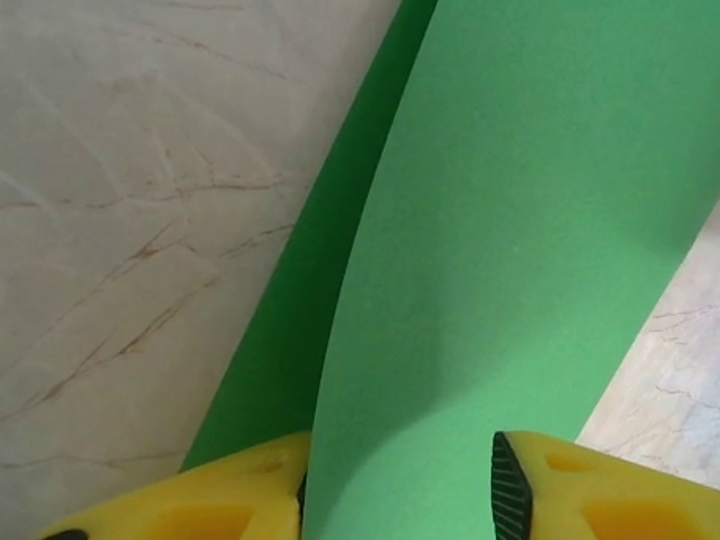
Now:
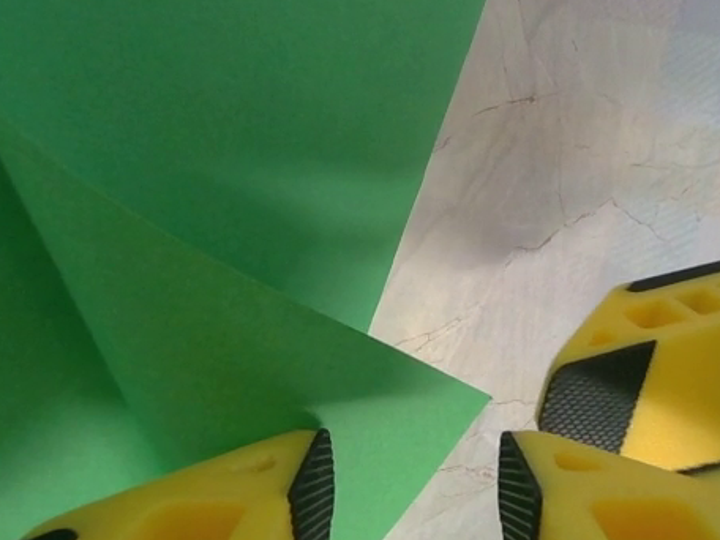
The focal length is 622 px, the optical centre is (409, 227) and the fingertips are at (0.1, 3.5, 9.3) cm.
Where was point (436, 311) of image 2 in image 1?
[699, 293]
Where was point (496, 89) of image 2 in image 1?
out of view
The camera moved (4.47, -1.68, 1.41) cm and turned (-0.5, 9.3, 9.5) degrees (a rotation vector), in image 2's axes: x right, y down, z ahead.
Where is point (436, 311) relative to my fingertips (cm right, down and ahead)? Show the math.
Same point in image 1: (699, 293)
Lens distortion: small
Corrected for the turn = (699, 293) rotated by (0.5, -9.3, -9.5) degrees = (590, 246)
Disparity in x = 590 − 436 = 154 px
Pixels from centre = 590 − 409 = 181 px
Depth = (focal length × move right − pixels from centre × move ahead) ÷ disparity = (622 × 4.47 − 181 × 1.41) ÷ 154 = (2780.34 − 255.21) ÷ 154 = 2525.13 ÷ 154 = 16.4 cm
Right of the camera = (x − centre x) × depth ÷ focal length = (436 − 409) × 16.4 ÷ 622 = 0.7 cm
Down from the camera = (y − centre y) × depth ÷ focal length = (311 − 227) × 16.4 ÷ 622 = 2.2 cm
From the fingertips = (right, down, depth) − fingertips = (0.7, 2.2, 16.4) − (0.1, 3.5, 9.3) = (0.6, -1.3, 7.1) cm
Would the fingertips close on that exact spot? no
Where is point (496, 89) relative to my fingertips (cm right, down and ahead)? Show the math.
Same point in image 1: out of view, so can't triangulate
Estimated depth ≈ 15.0 cm
Right of the camera = (x − centre x) × depth ÷ focal length = (496 − 409) × 15.0 ÷ 622 = 2.1 cm
Down from the camera = (y − centre y) × depth ÷ focal length = (89 − 227) × 15.0 ÷ 622 = -3.3 cm
From the fingertips = (right, down, depth) − fingertips = (2.1, -3.3, 15.0) − (0.1, 3.5, 9.3) = (2.0, -6.8, 5.7) cm
Would the fingertips close on that exact spot? no
